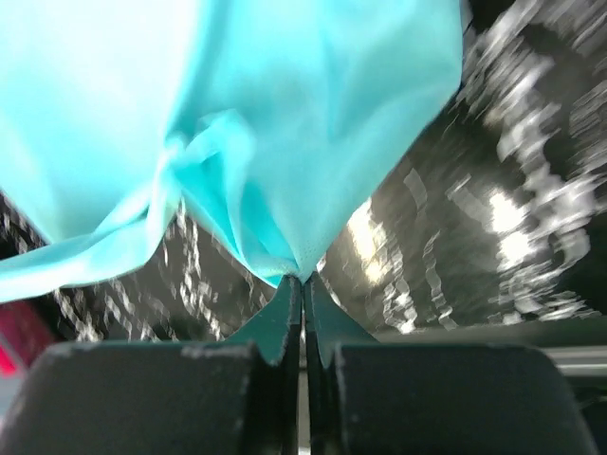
Distance of the spot at column 319, row 30 from the lens? Tell me briefly. 24.2cm or so.
nearer the camera? the spot at column 267, row 108 or the spot at column 550, row 81
Tell me briefly. Pretty sure it's the spot at column 550, row 81.
From this vantage point, how far off is the spot at column 192, row 128? Tell me briefly. The camera is 31.0cm from the spot at column 192, row 128.
How far from the camera would you say the spot at column 237, row 308 is? Tell me briefly. Looks like 40.2cm.
From the camera's point of view, which is nearer: the spot at column 94, row 220 or the spot at column 294, row 135? Tell me briefly. It's the spot at column 294, row 135.
Find the distance between the spot at column 550, row 81 and the spot at column 267, row 108. Tell me briefly. roughly 18.1cm
how far away is the spot at column 319, row 30 from the spot at column 237, row 308
Tell me briefly. It comes to 28.0cm.
